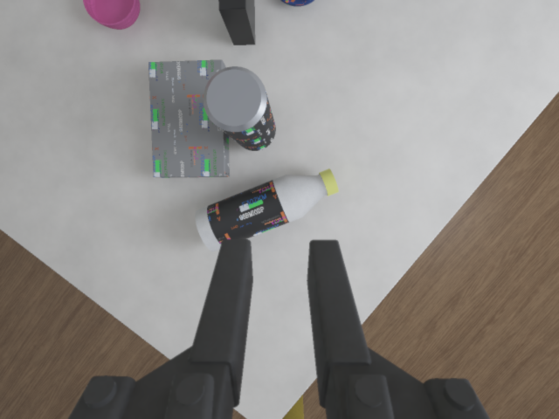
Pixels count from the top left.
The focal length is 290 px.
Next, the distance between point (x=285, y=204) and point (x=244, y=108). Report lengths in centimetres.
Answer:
11.9 centimeters
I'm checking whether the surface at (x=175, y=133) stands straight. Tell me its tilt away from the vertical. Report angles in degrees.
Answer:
90 deg
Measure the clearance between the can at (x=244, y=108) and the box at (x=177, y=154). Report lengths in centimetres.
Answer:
0.7 centimeters
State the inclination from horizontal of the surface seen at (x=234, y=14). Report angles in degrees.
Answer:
90 deg
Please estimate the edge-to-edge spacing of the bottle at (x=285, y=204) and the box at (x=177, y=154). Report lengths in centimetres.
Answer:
2.5 centimeters
